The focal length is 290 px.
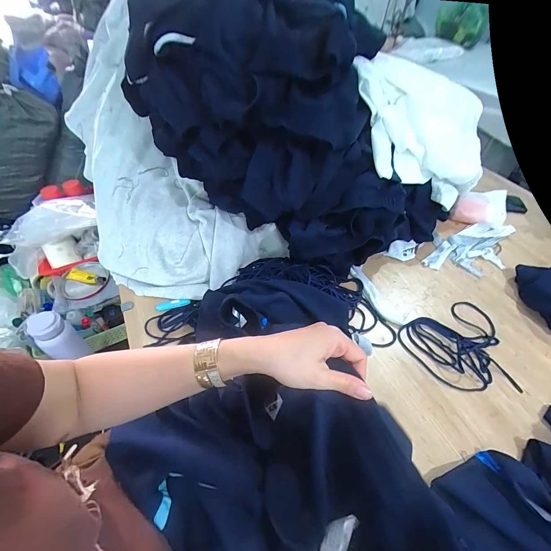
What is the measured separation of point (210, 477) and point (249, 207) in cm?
44.5

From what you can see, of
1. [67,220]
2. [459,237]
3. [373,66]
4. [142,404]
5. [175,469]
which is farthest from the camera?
[67,220]

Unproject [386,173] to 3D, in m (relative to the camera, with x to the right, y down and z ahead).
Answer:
(0.215, -0.198, 0.563)

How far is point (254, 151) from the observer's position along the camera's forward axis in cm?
54.0

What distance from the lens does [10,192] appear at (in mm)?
1557

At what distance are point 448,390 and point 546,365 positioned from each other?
0.201m

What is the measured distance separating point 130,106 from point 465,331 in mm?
865

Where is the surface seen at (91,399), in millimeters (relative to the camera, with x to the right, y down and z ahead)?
(-187, 125, 294)

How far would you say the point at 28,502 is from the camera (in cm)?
16.3

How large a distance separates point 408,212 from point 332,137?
0.883ft

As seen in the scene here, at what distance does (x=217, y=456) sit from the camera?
1.237 feet

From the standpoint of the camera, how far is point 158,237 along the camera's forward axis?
0.619 metres

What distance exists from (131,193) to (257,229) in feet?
0.979

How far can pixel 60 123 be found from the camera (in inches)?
57.64

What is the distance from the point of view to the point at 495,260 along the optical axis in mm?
684

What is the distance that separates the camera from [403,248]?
0.699 metres

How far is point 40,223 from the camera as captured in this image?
0.815 metres

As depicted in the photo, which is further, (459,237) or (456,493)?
(459,237)

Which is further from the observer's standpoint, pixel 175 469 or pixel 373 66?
pixel 373 66

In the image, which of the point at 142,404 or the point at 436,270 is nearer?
the point at 142,404

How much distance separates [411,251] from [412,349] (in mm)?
258

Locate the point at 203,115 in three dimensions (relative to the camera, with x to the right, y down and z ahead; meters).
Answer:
(-0.127, -0.283, 0.512)

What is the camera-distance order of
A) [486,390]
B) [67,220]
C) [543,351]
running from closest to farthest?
1. [486,390]
2. [543,351]
3. [67,220]
